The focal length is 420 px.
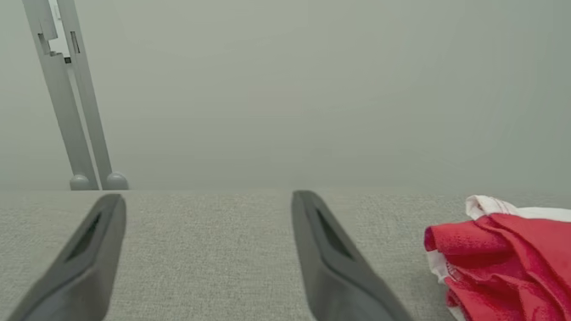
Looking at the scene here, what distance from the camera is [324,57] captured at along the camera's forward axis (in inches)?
26.52

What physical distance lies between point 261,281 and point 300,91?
1.430 ft

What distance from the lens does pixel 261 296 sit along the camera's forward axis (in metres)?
0.297

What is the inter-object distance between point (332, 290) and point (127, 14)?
648mm

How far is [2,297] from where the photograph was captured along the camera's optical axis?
27.7 cm

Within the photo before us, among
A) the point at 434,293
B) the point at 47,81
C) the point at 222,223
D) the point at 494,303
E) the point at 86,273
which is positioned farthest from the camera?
the point at 47,81

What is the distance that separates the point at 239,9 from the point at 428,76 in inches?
11.93

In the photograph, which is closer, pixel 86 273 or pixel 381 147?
pixel 86 273

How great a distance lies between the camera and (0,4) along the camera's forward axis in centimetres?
59.9

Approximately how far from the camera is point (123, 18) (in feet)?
2.062

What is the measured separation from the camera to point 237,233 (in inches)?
14.50

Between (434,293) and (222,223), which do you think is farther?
(222,223)

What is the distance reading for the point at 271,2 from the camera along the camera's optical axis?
0.633 meters

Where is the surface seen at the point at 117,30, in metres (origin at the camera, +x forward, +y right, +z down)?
(0.635, -0.265, -0.210)

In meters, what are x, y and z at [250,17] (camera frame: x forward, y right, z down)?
(0.640, -0.052, -0.216)

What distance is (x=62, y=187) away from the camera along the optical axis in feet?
2.470

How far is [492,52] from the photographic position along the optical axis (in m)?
0.683

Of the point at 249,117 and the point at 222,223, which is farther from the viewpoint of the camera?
the point at 249,117

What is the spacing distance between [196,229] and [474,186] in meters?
0.565

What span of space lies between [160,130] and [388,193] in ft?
1.386

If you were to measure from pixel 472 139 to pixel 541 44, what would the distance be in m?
0.161

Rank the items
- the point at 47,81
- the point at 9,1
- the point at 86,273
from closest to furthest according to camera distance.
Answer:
the point at 86,273 < the point at 9,1 < the point at 47,81

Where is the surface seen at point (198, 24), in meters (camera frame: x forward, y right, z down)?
(0.640, -0.132, -0.210)
